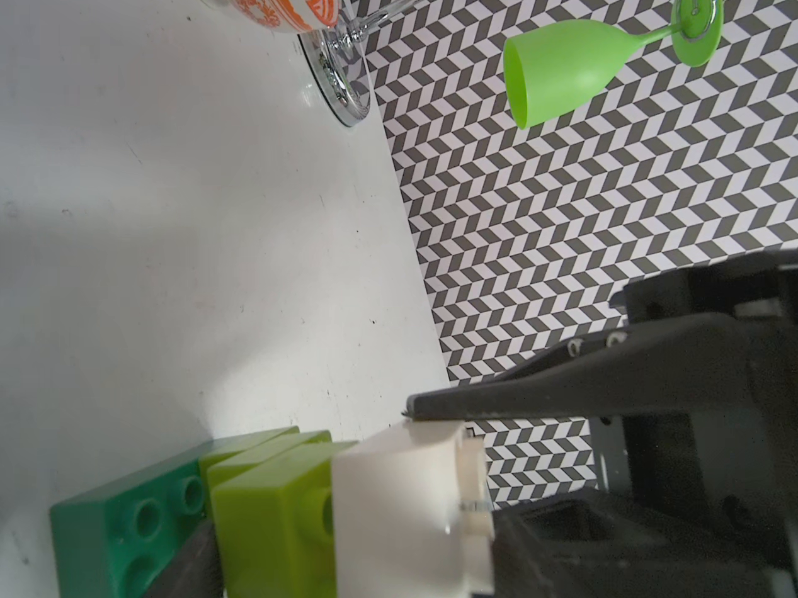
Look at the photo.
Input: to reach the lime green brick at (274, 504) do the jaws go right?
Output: no
